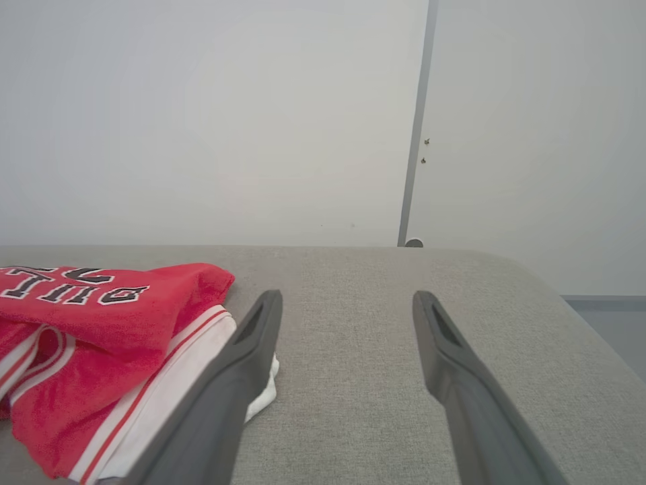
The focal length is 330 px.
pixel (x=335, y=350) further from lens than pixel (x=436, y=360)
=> Yes
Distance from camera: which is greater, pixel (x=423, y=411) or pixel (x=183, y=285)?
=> pixel (x=183, y=285)
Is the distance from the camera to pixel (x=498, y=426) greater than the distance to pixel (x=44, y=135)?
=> No
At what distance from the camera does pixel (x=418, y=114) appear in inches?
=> 23.5
